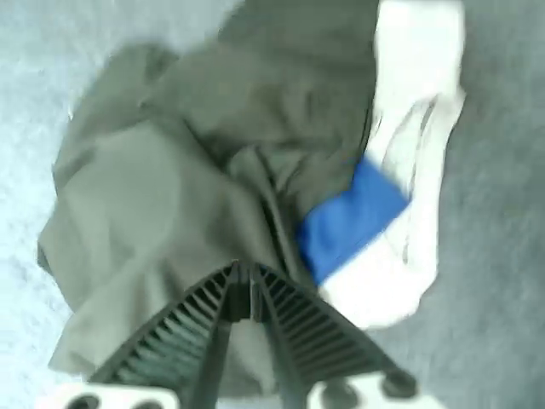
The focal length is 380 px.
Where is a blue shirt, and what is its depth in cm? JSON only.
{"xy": [350, 217], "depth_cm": 25.5}
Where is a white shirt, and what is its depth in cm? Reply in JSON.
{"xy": [417, 103], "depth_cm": 25.4}
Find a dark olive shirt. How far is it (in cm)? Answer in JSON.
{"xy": [170, 170], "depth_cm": 23.3}
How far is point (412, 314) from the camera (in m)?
0.263
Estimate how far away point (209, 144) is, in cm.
27.3
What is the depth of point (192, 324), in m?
0.098
